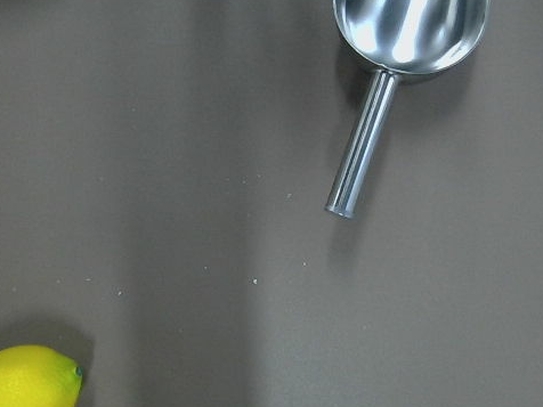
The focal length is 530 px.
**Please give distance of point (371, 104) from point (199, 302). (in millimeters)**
186 mm.

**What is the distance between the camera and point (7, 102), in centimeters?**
39.6 cm.

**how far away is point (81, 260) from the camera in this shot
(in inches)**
15.5 in.

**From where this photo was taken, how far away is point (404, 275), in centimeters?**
37.4 cm.

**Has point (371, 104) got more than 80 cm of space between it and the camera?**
No.

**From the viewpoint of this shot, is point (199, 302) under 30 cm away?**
No.

